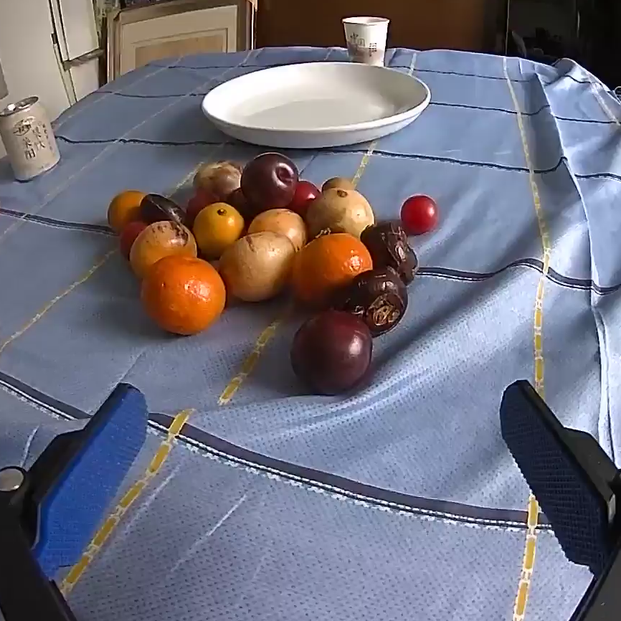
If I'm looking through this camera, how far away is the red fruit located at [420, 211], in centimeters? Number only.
30.4
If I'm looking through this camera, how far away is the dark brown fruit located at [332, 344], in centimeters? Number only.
19.6
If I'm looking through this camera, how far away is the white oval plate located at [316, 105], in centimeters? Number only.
52.2
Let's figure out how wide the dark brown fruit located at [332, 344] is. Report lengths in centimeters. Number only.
3.7
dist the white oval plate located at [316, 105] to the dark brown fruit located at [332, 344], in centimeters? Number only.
40.0
